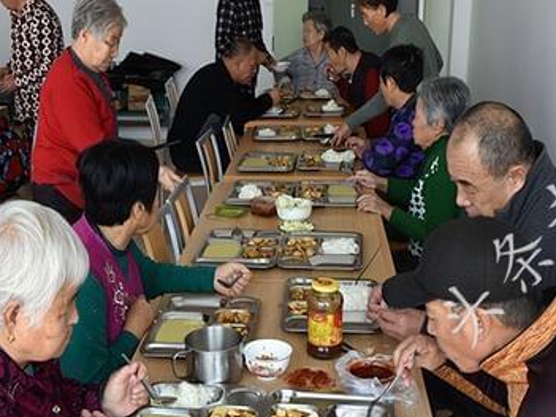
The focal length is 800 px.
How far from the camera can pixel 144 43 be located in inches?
270

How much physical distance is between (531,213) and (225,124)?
252cm

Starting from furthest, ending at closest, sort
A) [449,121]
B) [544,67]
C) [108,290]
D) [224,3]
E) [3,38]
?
[3,38] → [224,3] → [544,67] → [449,121] → [108,290]

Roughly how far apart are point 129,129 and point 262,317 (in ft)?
17.2

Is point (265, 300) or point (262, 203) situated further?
point (262, 203)

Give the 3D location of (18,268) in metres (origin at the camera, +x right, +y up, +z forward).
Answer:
(-0.38, -0.09, 1.17)

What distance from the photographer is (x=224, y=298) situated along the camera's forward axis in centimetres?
203

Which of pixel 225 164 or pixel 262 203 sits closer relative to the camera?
pixel 262 203

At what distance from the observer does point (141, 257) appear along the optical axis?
2.09m

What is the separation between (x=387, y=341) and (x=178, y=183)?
1.27m

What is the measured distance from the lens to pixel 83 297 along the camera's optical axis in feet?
5.54

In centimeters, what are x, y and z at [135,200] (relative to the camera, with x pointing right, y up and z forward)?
(-32, 2, 180)

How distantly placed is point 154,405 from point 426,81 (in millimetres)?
1606

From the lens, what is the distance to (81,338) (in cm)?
168

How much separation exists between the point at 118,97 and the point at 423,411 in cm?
558

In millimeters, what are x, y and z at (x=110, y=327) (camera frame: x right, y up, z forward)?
(-387, -274, 1826)

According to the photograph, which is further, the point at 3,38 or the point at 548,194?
the point at 3,38

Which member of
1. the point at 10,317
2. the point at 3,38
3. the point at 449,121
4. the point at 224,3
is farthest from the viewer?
the point at 3,38

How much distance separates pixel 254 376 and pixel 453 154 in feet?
2.46

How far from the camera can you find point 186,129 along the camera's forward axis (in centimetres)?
428

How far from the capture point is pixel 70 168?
9.61 feet

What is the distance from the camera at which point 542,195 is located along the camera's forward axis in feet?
6.23

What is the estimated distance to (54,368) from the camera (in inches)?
56.9
